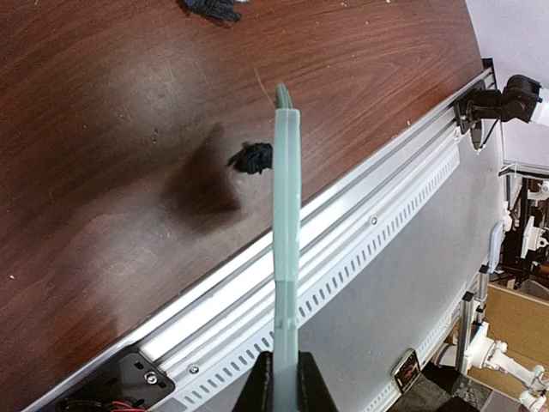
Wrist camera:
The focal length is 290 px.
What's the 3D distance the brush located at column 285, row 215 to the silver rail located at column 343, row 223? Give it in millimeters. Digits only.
243
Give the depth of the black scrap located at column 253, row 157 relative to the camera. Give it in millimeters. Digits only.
248
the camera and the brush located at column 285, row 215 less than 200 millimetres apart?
yep
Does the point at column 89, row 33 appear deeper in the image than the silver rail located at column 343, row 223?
nope
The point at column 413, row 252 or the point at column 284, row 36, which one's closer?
point at column 284, row 36
